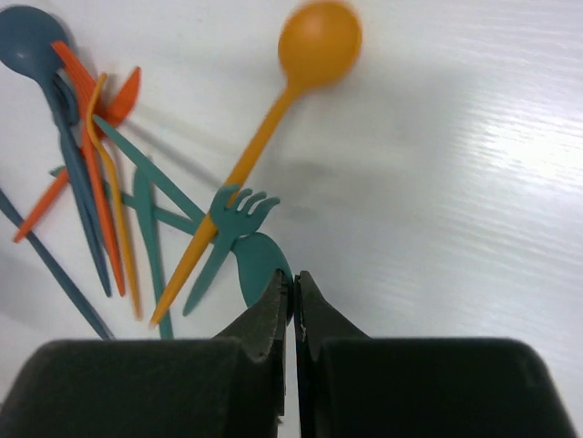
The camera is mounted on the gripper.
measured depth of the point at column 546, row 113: 16 cm
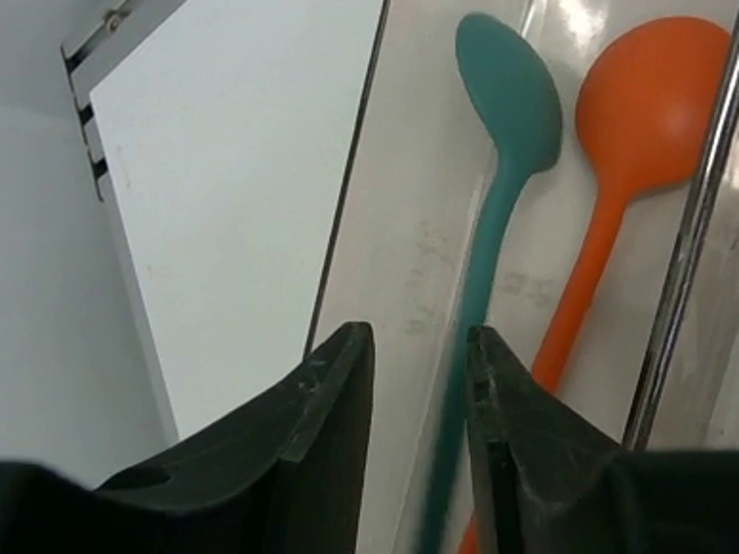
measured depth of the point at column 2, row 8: 36 cm
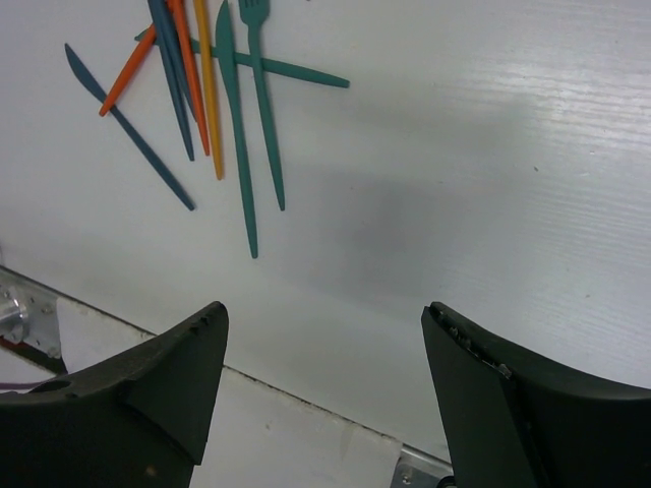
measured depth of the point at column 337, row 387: 34 cm
